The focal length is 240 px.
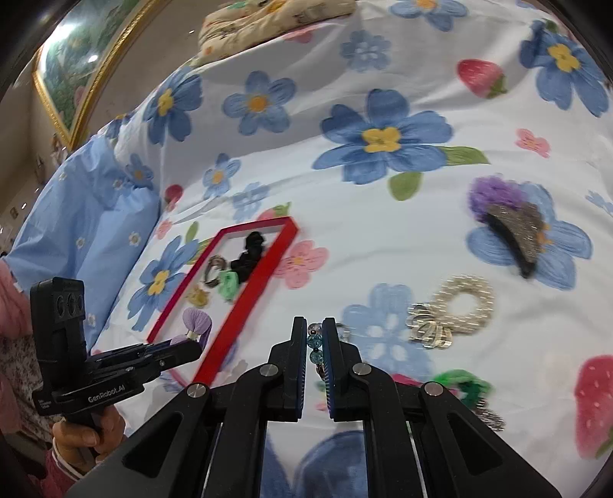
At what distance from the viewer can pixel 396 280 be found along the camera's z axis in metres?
0.23

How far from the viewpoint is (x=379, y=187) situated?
332mm

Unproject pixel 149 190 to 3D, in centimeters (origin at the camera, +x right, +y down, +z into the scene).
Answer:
(-59.5, -26.5, 68.8)

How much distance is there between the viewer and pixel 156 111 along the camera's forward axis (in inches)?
18.53

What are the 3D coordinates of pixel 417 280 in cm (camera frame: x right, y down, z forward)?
(10.7, 1.7, 22.2)

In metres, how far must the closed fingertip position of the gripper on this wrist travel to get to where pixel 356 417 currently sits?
0.07

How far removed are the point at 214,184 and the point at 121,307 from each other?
459mm

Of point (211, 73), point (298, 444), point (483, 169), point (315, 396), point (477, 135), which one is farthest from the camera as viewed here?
point (211, 73)

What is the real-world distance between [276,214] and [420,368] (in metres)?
0.34

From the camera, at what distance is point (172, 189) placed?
671 mm

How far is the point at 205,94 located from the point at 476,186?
1.982 feet

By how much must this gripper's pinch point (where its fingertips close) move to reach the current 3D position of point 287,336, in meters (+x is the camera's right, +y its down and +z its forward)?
(-0.028, 0.045, 0.122)

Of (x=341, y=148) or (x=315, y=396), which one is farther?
(x=341, y=148)

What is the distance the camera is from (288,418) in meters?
0.06

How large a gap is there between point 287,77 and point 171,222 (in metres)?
0.54

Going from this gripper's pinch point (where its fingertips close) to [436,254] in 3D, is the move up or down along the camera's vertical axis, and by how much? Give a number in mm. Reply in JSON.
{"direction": "up", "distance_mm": 45}

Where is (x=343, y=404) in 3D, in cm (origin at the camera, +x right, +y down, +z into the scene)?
(1.0, 4.4, 6.4)

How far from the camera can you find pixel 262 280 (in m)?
0.32

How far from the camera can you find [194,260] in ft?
1.55

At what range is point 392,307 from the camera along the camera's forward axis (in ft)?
0.71

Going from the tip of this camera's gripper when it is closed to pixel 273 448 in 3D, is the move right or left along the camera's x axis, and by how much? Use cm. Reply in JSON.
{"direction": "left", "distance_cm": 3.2}

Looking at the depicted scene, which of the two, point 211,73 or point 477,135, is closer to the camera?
point 477,135

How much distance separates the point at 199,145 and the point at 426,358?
26.99 inches

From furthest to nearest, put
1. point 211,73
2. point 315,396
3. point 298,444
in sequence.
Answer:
point 211,73
point 315,396
point 298,444

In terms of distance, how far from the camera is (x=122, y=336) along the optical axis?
1.380ft

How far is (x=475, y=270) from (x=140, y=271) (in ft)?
2.57

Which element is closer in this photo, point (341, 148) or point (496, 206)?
point (496, 206)
